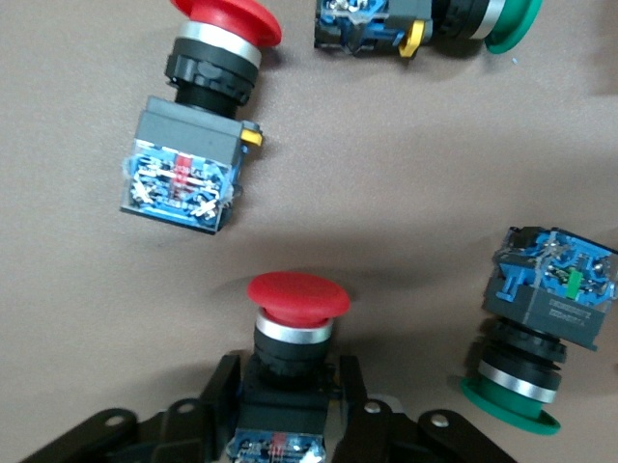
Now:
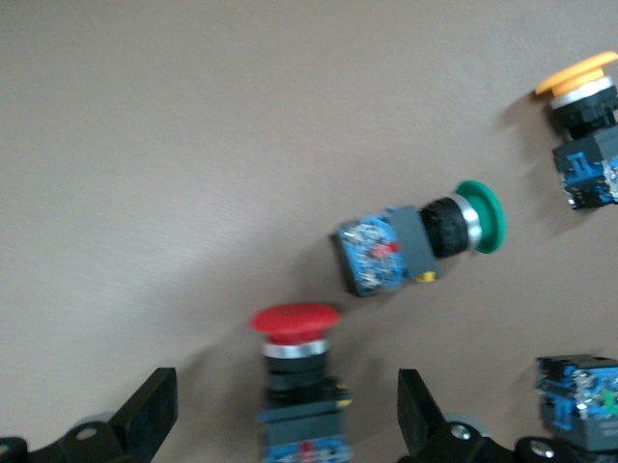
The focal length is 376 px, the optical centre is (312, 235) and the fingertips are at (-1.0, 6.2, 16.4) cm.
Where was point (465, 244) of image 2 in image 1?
[475, 18]
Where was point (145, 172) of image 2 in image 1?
out of view
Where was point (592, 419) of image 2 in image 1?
[545, 290]
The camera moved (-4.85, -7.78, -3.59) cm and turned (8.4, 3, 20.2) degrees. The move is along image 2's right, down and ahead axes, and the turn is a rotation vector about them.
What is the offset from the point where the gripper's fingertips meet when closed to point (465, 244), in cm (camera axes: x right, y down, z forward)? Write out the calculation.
Same point in image 1: (475, 18)
Lens distortion: small
With the camera's turn undone = (475, 18) rotated by (-8.4, -3, -20.2) degrees = (374, 53)
Disparity in y = 53 - 244 = -191 px
Pixels from centre = 53 - 235 = -182 px
Depth = (focal length × move down - pixels from centre × move ahead) / disparity = (376 × (-7.78) - (-182) × (-3.59)) / (-191) = (-2925.28 - 653.38) / (-191) = -3578.66 / (-191) = 18.7 cm
Right of the camera = (x - centre x) × depth / focal length = (465 - 312) × 18.7 / 376 = 7.6 cm
Down from the camera = (y - centre y) × depth / focal length = (244 - 235) × 18.7 / 376 = 0.4 cm
Offset = (right, down, depth) - fingertips = (7.6, 0.4, 18.7) - (-1.0, 6.2, 16.4) = (8.6, -5.8, 2.3) cm
Would closing now pinch that exact spot? no
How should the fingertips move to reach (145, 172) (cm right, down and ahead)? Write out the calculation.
Same point in image 1: out of view, so can't triangulate
Depth by eye ≈ 18.4 cm
Right of the camera = (x - centre x) × depth / focal length = (145 - 312) × 18.4 / 376 = -8.2 cm
Down from the camera = (y - centre y) × depth / focal length = (172 - 235) × 18.4 / 376 = -3.1 cm
Offset = (right, down, depth) - fingertips = (-8.2, -3.1, 18.4) - (-1.0, 6.2, 16.4) = (-7.2, -9.3, 2.0) cm
Would closing now pinch that exact spot? no
